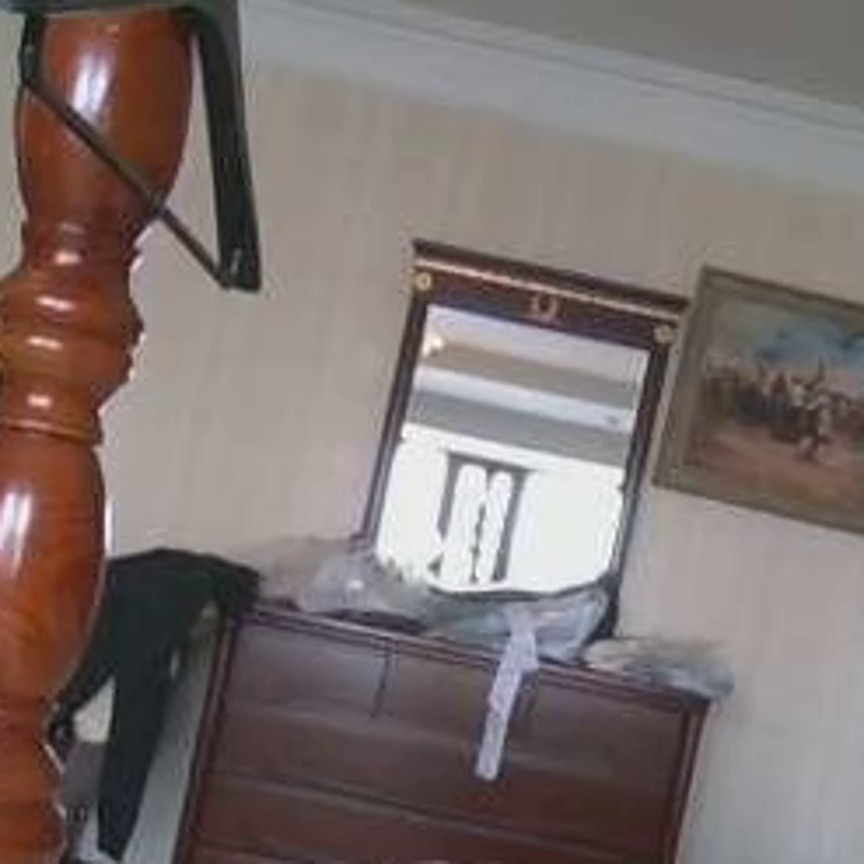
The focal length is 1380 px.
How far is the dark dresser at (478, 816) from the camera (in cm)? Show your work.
True size: about 113.0 cm
Endpoints: (201, 761), (671, 855)
Size in the image = sqrt((671 - 201)^2 + (855 - 761)^2) = 479 px
Distance = focal length * true size / size in the image = 1380 * 113.0 / 479 = 325.6 cm
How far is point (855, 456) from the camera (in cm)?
377.2
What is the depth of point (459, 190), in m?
3.724
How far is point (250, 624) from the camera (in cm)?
323.5
